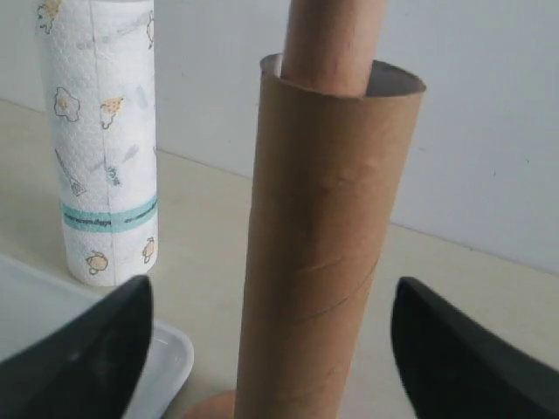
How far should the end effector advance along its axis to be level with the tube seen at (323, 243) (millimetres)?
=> 18 mm
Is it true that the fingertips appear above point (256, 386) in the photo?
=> yes
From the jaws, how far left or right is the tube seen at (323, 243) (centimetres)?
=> 1.5 cm to the right
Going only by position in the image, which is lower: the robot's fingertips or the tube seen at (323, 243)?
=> the robot's fingertips
